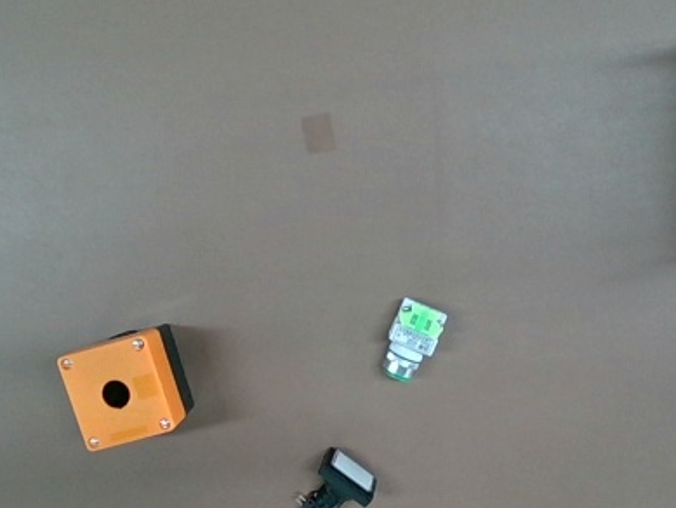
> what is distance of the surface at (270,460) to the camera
Somewhere near 569 millimeters.
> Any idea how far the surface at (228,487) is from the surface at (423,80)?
Approximately 377 millimeters.
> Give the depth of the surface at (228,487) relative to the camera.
571 millimeters.
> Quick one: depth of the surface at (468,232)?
Maybe 553 millimeters.
